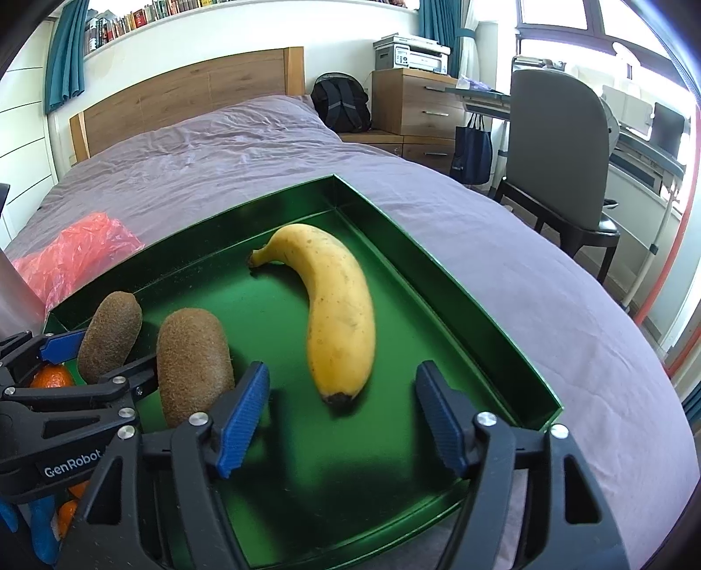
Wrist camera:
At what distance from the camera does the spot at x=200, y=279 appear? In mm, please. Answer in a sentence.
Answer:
The camera is separated from the spot at x=200, y=279 by 181 mm.
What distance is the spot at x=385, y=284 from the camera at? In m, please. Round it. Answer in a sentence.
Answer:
The estimated depth of the spot at x=385, y=284 from the camera is 0.17 m.
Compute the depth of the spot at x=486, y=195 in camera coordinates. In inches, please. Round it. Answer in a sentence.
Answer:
The range from the camera to the spot at x=486, y=195 is 57 in.
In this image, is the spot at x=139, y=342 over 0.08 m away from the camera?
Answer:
yes
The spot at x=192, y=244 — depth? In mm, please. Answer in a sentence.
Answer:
Looking through the camera, the spot at x=192, y=244 is about 185 mm away.
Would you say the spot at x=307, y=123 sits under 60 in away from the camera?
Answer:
yes
